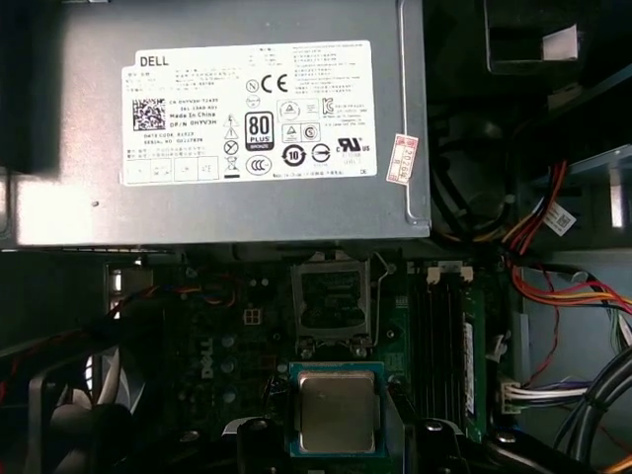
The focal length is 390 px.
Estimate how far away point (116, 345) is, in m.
0.167
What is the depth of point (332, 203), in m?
0.119
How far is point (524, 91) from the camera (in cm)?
25.4
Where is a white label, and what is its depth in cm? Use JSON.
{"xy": [248, 118], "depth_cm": 12.0}
